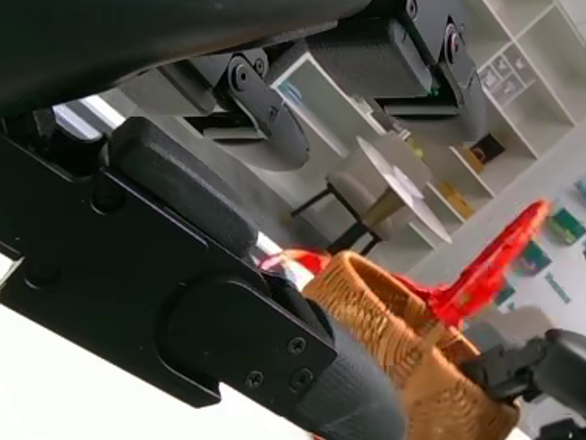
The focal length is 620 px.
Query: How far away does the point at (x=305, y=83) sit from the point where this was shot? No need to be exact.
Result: about 146 inches
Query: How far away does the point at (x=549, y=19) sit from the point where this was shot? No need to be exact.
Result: about 147 inches
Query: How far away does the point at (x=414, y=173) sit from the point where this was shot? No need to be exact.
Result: about 152 inches
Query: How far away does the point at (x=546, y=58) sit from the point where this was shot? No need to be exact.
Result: about 154 inches
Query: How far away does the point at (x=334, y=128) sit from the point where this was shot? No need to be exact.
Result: about 151 inches
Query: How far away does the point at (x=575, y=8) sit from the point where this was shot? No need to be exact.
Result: about 141 inches
